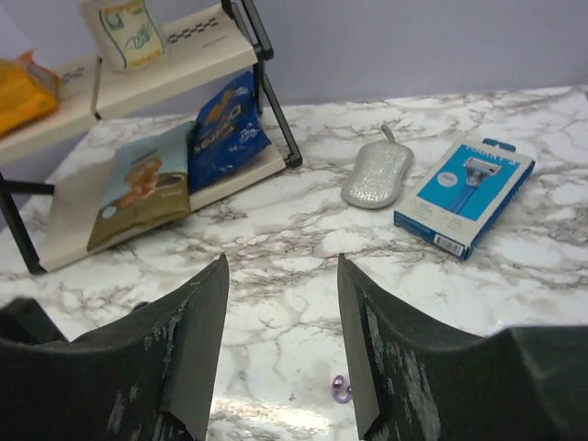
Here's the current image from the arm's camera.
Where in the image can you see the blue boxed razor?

[463, 195]

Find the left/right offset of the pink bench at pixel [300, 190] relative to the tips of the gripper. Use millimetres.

Pink bench not visible.

